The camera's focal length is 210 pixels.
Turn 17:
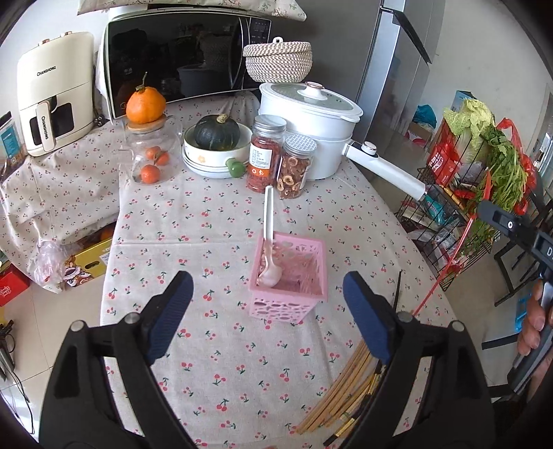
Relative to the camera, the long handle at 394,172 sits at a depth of 386 mm.
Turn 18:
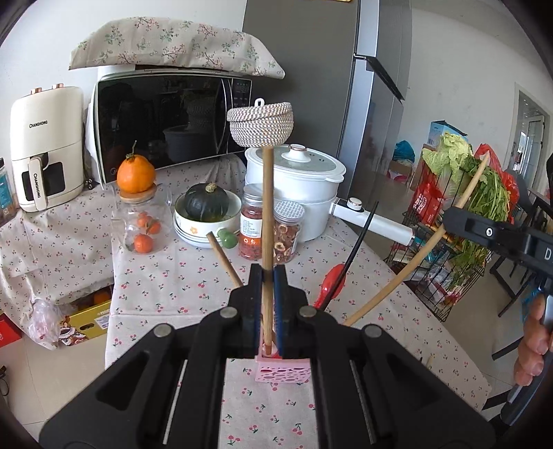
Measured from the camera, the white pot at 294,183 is 398 mm away.
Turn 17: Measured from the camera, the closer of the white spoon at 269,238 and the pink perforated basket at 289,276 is the white spoon.
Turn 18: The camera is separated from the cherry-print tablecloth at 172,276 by 359 mm.
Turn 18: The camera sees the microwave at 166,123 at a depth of 444 mm.
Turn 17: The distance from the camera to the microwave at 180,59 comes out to 372 mm.
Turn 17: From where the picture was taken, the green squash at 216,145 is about 398 mm away.
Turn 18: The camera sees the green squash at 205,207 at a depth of 419 mm.
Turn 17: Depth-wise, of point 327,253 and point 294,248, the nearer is point 294,248.
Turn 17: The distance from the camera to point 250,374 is 205 mm.
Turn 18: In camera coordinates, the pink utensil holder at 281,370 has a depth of 199 mm.
